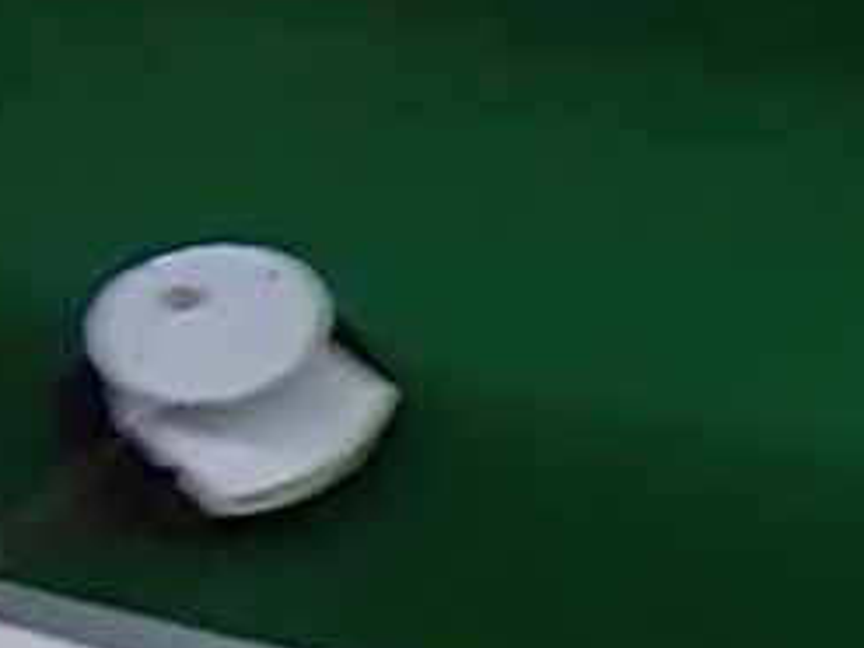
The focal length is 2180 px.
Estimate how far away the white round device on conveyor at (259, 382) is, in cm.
64.2
